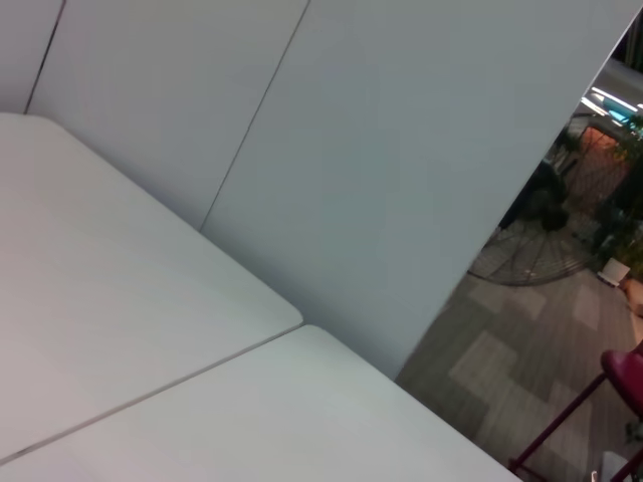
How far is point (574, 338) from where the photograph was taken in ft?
11.960

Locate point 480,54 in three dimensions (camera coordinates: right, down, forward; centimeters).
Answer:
(21.1, -24.0, 78.4)

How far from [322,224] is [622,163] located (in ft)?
11.801

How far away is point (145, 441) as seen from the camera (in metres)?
0.516

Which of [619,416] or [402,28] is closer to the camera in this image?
[402,28]

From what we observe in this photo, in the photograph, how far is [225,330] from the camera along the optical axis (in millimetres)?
728

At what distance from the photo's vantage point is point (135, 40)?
3.215 ft

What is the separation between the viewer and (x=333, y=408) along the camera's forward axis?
0.692m

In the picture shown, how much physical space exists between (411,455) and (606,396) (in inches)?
105.71

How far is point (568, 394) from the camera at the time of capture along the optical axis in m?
2.827

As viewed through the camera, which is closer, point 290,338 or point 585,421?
point 290,338

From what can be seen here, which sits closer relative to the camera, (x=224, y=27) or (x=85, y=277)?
(x=85, y=277)

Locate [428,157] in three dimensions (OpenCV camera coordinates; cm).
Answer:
(15.4, -11.7, 82.7)

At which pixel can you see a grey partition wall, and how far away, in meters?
[382, 150], 0.849 meters

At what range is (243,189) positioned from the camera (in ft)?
3.083

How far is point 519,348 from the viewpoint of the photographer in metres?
3.063

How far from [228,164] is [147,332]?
0.370 meters

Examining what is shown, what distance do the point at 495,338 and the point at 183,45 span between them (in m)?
2.463
